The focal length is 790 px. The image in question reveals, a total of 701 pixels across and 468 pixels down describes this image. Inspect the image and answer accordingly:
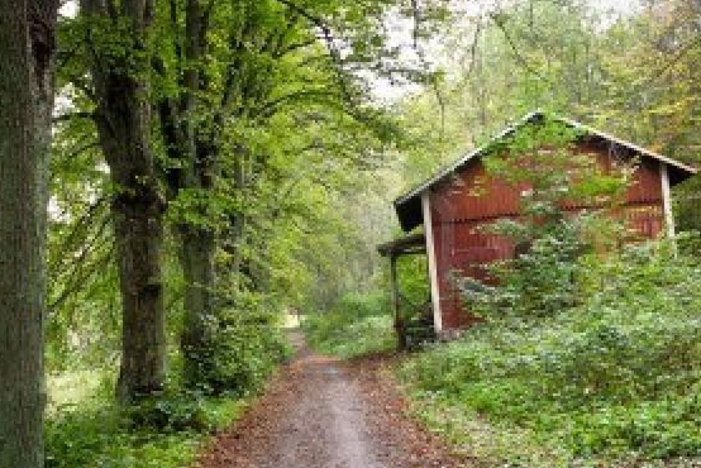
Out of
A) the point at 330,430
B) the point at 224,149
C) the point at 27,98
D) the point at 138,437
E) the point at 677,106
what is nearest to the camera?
the point at 27,98

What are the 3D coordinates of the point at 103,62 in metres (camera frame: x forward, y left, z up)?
(10.75, 3.29, 2.28)

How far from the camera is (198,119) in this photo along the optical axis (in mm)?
15163

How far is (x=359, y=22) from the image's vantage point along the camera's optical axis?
1494 centimetres

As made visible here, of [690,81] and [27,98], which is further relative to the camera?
[690,81]

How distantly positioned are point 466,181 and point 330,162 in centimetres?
643

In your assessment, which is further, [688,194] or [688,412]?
[688,194]

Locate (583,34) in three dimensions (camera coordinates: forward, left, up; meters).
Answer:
(32.80, -9.61, 8.18)

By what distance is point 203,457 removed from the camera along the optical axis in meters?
10.9

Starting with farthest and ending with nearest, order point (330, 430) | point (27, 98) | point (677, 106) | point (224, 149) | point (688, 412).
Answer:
1. point (677, 106)
2. point (224, 149)
3. point (330, 430)
4. point (688, 412)
5. point (27, 98)

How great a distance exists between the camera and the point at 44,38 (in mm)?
7413

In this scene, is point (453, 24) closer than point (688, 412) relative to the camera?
No

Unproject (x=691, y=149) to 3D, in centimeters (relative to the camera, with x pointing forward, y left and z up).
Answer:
(2842, -1228, 303)

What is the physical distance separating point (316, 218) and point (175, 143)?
18063mm

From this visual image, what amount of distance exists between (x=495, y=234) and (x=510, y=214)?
5.60ft

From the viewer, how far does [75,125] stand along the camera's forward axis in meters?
14.1

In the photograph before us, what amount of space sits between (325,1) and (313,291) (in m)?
42.0

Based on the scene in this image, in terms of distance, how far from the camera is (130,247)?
38.6 ft

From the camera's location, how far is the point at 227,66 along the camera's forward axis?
16.7 m

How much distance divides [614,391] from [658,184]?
47.4 feet

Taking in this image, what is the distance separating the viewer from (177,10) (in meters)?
15.9

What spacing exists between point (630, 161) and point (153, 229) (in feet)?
51.1

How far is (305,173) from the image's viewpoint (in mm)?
28953
